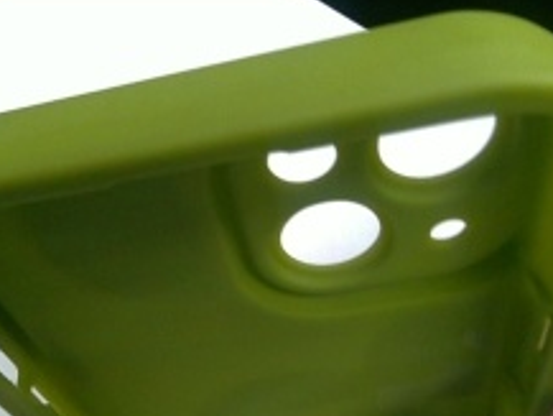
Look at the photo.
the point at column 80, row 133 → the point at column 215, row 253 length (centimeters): 2.3
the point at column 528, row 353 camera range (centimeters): 8.2
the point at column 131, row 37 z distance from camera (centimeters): 34.9
